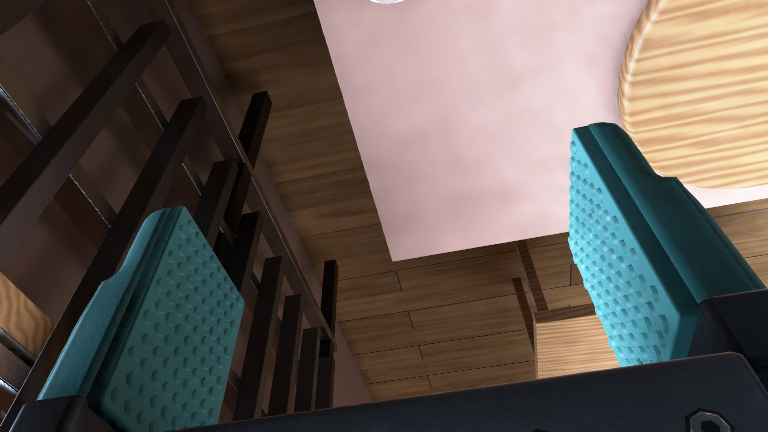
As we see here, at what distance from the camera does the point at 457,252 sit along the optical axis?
1.834m

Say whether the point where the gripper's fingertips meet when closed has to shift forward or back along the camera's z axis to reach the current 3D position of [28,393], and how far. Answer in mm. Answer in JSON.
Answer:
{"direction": "forward", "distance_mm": 328}

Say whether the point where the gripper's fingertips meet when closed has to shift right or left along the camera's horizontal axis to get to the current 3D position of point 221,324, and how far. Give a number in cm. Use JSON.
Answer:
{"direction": "left", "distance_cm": 4.2}

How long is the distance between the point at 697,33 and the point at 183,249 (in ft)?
2.006

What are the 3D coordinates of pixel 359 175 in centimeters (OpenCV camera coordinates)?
(-7.6, -12.5, 160.0)

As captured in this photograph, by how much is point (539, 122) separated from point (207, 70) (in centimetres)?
91.0

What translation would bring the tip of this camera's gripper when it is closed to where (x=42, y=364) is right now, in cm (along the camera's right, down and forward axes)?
(-31.9, 13.6, 35.0)

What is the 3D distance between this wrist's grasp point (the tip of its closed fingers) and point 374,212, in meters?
1.570

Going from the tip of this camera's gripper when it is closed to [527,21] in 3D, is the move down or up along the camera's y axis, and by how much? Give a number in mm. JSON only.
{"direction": "up", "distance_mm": 218}

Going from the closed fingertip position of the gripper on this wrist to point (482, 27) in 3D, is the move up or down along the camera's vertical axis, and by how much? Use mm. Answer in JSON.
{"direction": "up", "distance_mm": 213}

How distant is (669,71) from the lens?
581 millimetres

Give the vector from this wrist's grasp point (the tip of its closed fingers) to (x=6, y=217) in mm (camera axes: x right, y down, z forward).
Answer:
(-320, -1, 306)

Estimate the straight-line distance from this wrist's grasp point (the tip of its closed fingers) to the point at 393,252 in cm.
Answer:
67.6

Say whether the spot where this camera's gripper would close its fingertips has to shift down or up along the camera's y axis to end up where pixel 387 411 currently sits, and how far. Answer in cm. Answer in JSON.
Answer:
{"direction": "down", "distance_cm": 2.2}

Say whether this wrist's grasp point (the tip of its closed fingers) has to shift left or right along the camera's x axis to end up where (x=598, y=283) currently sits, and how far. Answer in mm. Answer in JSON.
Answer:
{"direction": "right", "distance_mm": 46}

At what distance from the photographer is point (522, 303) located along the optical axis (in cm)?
183.7

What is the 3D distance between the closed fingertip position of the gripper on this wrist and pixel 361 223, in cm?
160.2

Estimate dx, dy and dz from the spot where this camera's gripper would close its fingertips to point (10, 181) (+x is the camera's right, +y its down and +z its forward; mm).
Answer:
(-351, -35, 353)

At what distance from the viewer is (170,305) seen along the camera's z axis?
11.1cm

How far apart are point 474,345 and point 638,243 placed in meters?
2.220
